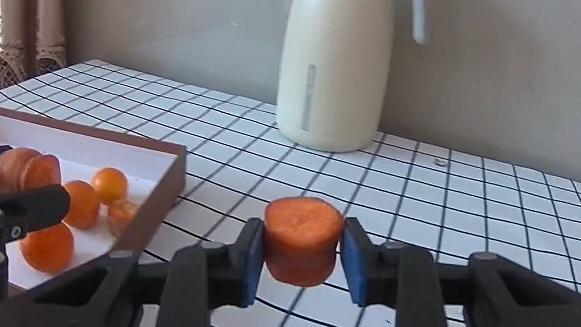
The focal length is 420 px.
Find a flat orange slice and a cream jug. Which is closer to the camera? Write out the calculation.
Flat orange slice: pixel (302, 235), depth ≈ 13.2 cm
Cream jug: pixel (340, 51), depth ≈ 46.2 cm
Comparison: 13.2 < 46.2
Closer: flat orange slice
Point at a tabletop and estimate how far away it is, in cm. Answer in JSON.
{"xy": [510, 212], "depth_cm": 42.3}
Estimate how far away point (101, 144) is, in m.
0.389
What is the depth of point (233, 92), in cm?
68.3
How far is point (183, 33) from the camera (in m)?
0.685
